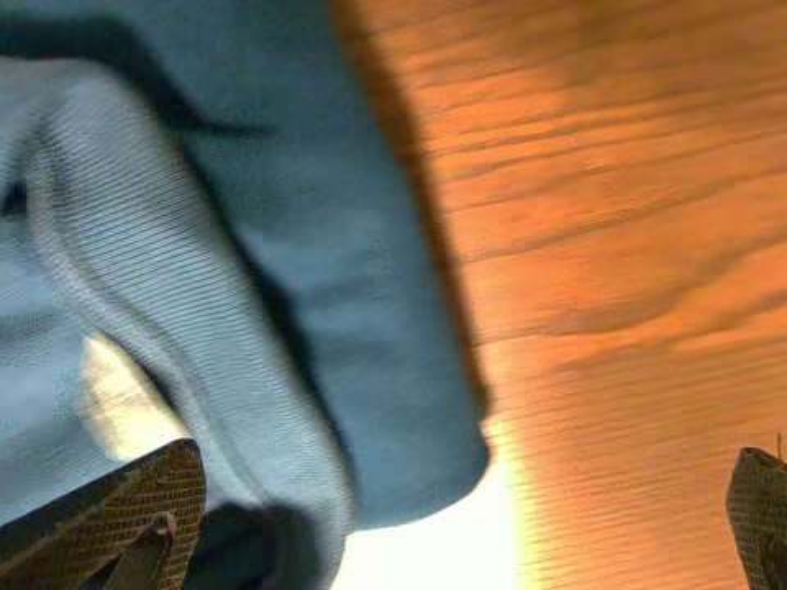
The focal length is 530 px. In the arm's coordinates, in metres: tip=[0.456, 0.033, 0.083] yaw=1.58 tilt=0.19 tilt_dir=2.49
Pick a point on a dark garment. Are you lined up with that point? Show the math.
Dark garment: at (227, 251)
Going straight down, the gripper lands at: (441, 347)
Offset right in the picture ≈ -0.054 m
Offset up in the picture ≈ 0.032 m
Picture right, in the arm's axes = (cos(yaw), sin(yaw)) = (cos(1.58), sin(1.58)) = (-0.009, 1.000)
Picture up, in the arm's axes = (-sin(yaw), cos(yaw)) = (-1.000, -0.009)
Move = offset right * picture right + offset up * picture up = -0.054 * (-0.009, 1.000) + 0.032 * (-1.000, -0.009) = (-0.032, -0.054) m
New position = tip + move = (0.456, 0.033) + (-0.032, -0.054) = (0.424, -0.021) m
Length of the move = sqrt((-0.032)^2 + (-0.054)^2) = 0.063 m
Lined up (within 0.02 m)? 0.063 >= 0.02, so no
